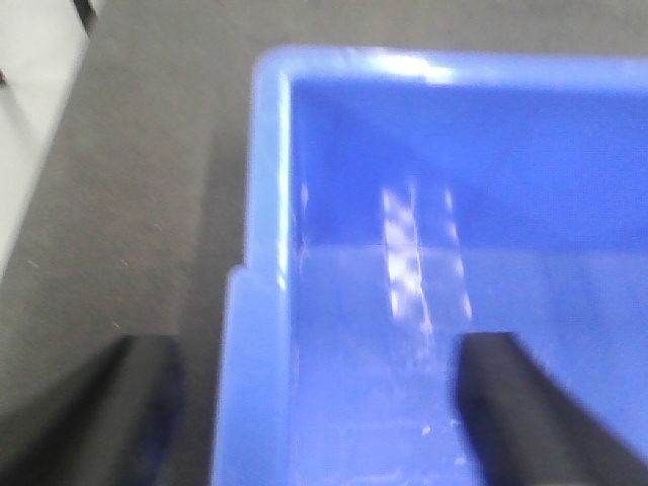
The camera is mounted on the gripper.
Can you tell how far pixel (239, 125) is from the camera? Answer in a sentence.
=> In camera coordinates, pixel (239, 125) has a depth of 18.7 inches.
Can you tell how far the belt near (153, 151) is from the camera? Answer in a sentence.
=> In camera coordinates, the belt near (153, 151) has a depth of 17.9 inches.
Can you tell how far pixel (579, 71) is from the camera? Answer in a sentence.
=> In camera coordinates, pixel (579, 71) has a depth of 10.5 inches.
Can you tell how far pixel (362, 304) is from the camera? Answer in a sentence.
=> In camera coordinates, pixel (362, 304) has a depth of 14.6 inches.
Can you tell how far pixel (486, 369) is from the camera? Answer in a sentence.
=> In camera coordinates, pixel (486, 369) has a depth of 3.5 inches.
